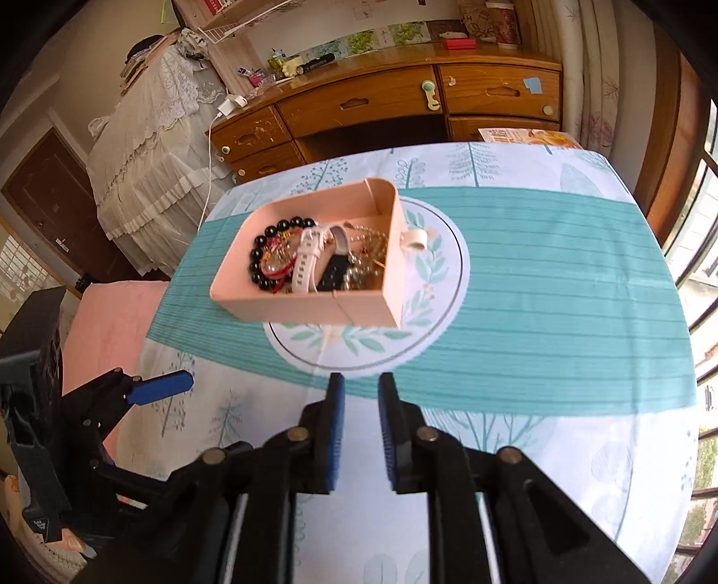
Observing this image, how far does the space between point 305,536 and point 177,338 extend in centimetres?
27.8

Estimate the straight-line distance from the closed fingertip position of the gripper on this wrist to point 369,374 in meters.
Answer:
0.071

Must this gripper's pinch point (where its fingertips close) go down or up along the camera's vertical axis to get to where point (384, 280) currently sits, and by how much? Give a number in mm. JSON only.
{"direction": "up", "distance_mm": 55}

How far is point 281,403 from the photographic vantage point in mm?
209

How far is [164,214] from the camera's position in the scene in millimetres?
1096

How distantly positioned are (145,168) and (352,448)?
4.633 ft

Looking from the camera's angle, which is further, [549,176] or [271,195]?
[271,195]

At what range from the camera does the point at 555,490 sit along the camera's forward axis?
0.151 ft

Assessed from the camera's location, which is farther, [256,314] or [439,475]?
[256,314]

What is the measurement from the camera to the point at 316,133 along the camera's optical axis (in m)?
0.744

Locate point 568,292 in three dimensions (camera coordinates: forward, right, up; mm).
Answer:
(173, 167, 14)

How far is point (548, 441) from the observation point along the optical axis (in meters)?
0.132

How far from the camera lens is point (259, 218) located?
290mm

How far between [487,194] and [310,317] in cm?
21.9

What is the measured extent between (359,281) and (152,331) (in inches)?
13.23

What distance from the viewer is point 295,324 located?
244 millimetres

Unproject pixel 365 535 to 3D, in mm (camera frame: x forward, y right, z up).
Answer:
(139, 3, -151)

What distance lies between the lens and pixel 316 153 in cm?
89.0

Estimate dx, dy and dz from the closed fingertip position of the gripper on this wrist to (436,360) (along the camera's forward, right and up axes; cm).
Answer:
(5.8, 5.3, 0.1)

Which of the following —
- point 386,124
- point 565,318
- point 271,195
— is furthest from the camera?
point 386,124

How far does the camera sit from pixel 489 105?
51.4 centimetres

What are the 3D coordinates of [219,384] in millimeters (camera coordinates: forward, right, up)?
(239, -139, -74)

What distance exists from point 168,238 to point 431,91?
1464mm

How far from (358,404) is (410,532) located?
10.0cm

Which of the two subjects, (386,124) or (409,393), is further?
(386,124)

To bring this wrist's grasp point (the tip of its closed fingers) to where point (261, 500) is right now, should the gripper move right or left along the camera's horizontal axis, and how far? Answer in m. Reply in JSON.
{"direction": "left", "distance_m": 0.024}

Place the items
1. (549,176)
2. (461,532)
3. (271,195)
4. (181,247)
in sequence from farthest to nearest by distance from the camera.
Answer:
1. (181,247)
2. (271,195)
3. (549,176)
4. (461,532)
